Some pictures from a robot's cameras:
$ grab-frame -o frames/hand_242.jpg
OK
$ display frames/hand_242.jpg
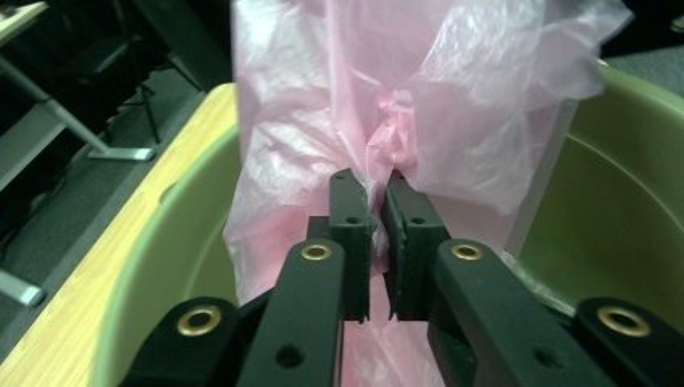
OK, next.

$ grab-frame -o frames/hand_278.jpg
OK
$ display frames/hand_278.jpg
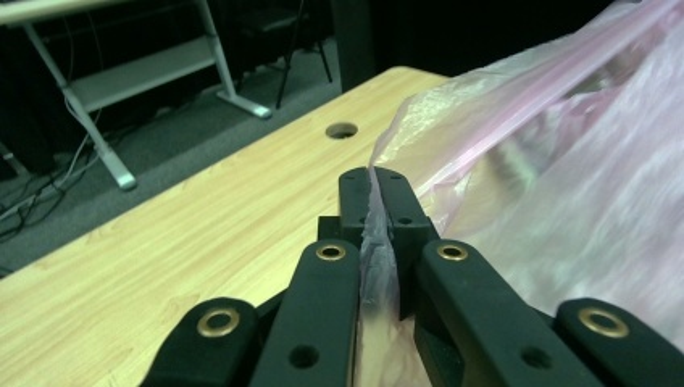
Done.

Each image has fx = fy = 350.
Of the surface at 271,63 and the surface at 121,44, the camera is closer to the surface at 121,44.
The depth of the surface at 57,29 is 60.5 inches.
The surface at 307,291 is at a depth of 2.5 inches.
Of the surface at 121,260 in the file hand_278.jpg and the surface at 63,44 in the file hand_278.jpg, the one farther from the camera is the surface at 63,44 in the file hand_278.jpg.
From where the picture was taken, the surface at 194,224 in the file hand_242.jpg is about 6.6 inches away.
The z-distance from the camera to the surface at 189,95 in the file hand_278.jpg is 83.9 inches.
